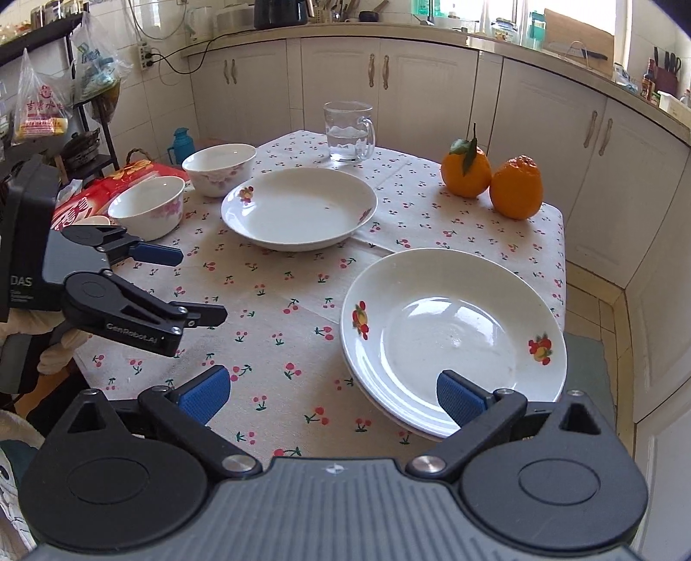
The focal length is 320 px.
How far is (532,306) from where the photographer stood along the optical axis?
0.236 metres

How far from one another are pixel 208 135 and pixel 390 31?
1315 mm

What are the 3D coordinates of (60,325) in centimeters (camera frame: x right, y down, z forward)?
(-18.8, 2.0, 16.0)

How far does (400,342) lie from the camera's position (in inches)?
9.59

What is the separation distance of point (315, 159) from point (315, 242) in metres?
0.286

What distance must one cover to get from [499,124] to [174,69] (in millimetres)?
1683

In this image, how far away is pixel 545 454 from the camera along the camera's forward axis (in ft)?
0.166

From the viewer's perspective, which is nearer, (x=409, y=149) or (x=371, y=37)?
(x=371, y=37)

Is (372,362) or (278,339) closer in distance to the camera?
(372,362)

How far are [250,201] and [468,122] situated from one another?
954mm

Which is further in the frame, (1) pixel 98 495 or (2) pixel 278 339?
(2) pixel 278 339

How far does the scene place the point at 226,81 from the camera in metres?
1.362

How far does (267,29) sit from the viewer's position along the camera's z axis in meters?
1.039

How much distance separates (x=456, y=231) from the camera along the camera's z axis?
37.0 centimetres

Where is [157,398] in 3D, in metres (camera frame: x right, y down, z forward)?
(-0.052, 0.030, 0.081)

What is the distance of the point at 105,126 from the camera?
3.175ft

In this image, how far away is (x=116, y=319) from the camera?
0.156 meters
